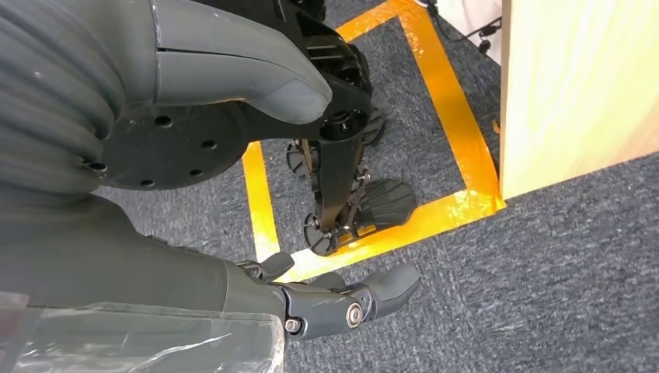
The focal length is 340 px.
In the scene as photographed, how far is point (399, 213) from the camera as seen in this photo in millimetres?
794

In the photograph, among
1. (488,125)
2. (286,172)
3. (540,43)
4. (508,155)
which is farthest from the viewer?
(286,172)

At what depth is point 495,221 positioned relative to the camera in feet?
2.358

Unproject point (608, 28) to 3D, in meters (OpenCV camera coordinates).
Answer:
(0.239, -0.139, 0.283)

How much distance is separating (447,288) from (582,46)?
54.7 centimetres

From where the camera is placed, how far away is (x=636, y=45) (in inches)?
12.36

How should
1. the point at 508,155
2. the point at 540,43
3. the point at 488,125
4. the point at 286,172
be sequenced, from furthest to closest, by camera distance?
the point at 286,172 → the point at 488,125 → the point at 508,155 → the point at 540,43

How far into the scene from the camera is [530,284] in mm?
659

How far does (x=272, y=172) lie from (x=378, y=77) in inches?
16.53

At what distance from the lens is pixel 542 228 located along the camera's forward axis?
2.223 ft

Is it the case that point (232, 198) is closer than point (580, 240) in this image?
No

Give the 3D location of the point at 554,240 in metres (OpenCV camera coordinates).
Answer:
(0.452, 0.099, 0.663)

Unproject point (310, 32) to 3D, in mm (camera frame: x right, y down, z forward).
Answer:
(-18, -159, 334)

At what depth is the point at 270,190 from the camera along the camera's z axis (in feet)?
3.334

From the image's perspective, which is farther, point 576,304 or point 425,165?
point 425,165

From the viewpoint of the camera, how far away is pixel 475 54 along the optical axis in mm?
851

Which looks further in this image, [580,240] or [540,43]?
[580,240]

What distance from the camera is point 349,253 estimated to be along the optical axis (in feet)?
2.761

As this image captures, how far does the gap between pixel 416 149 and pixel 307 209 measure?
33.7 cm

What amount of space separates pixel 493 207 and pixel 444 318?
0.262m

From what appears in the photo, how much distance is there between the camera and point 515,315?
656 mm

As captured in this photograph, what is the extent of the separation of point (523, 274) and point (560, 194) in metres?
0.182

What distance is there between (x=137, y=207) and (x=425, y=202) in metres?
1.065
